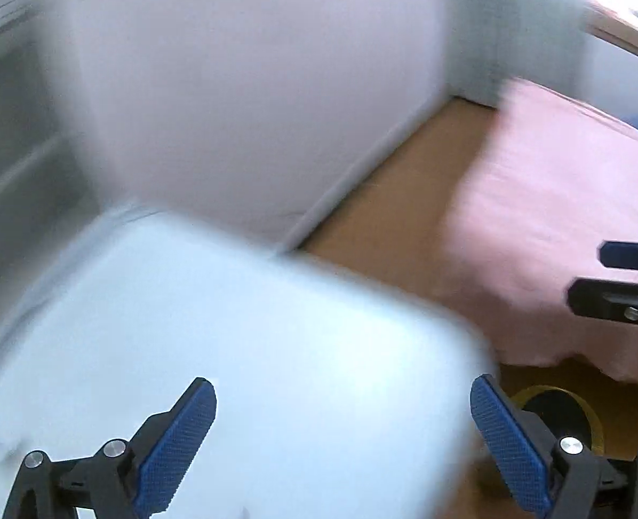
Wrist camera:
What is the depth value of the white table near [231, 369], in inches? It's 7.7 in away.
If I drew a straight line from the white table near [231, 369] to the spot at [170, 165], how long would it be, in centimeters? Around 55.9 cm.
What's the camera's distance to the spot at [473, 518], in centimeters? 52.6 cm, roughly.
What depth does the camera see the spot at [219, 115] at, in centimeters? Approximately 67.7 cm.
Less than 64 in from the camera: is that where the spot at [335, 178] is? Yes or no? yes
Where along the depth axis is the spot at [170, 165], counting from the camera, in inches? Depth: 24.2 in.
